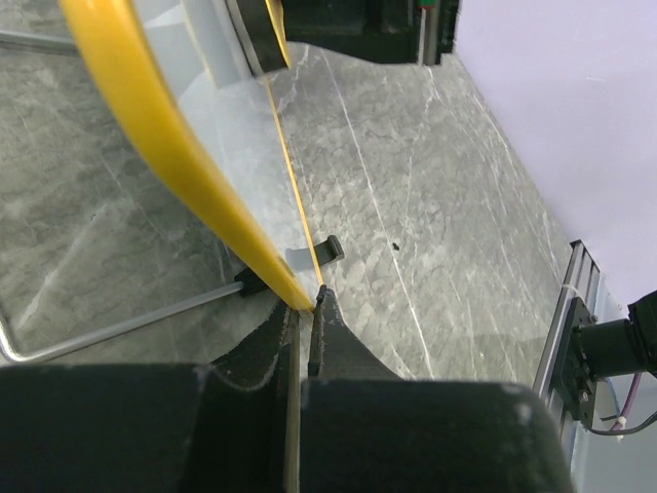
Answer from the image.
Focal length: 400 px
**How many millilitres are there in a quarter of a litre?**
250 millilitres

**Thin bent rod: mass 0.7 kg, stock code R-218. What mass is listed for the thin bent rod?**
The thin bent rod's listed mass is 0.7 kg.

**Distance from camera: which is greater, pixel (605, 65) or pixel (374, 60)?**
Pixel (605, 65).

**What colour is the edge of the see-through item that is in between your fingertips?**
Yellow

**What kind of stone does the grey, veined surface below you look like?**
Marble

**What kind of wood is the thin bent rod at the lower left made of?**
Metal

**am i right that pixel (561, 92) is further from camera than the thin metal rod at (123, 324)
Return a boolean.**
True

